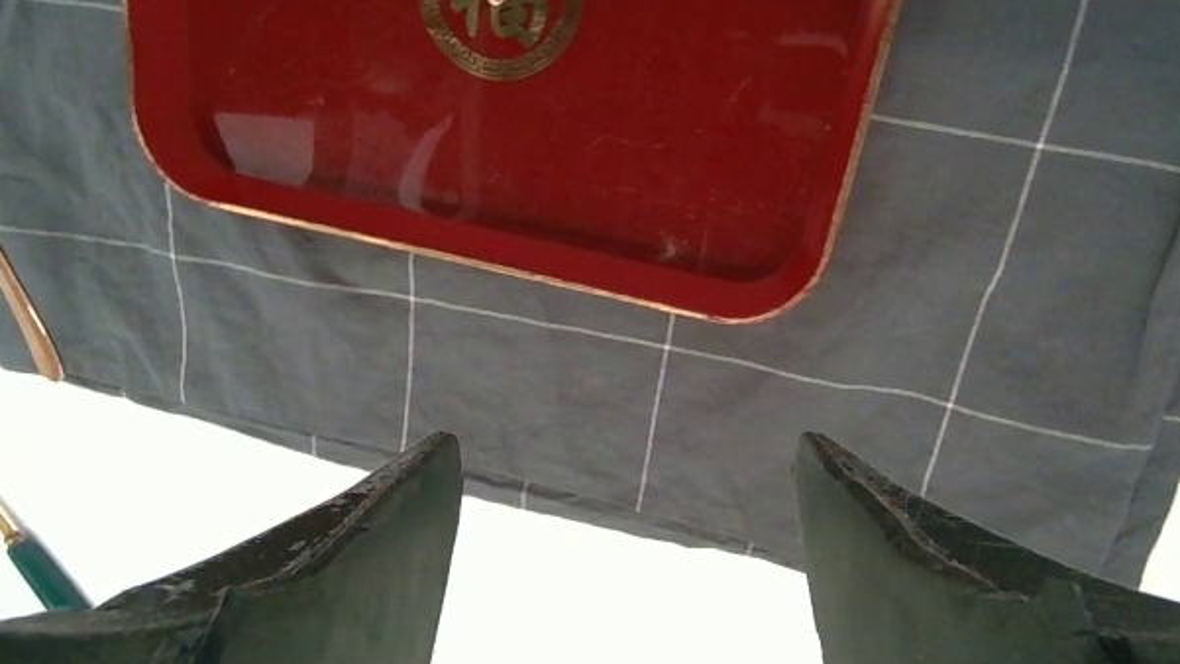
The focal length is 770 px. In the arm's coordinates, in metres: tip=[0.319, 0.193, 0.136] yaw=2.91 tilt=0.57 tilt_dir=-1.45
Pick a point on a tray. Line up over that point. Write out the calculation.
Tray: pixel (586, 87)
Where the gripper would land: (697, 295)
Gap right in the picture ~ -0.040 m
Gap up in the picture ~ 0.062 m
Picture right, in the arm's axes = (cos(yaw), sin(yaw)) = (cos(2.91), sin(2.91)) = (-0.973, 0.230)
Picture up, in the arm's axes = (-sin(yaw), cos(yaw)) = (-0.230, -0.973)
Move = gap right * picture right + gap up * picture up = -0.040 * (-0.973, 0.230) + 0.062 * (-0.230, -0.973) = (0.025, -0.070) m
Goal = tip + move = (0.319, 0.193) + (0.025, -0.070) = (0.344, 0.123) m
Length of the move = sqrt(0.025**2 + (-0.070)**2) = 0.074 m
Lined up before the move (within 0.02 m)? 0.074 >= 0.02, so no
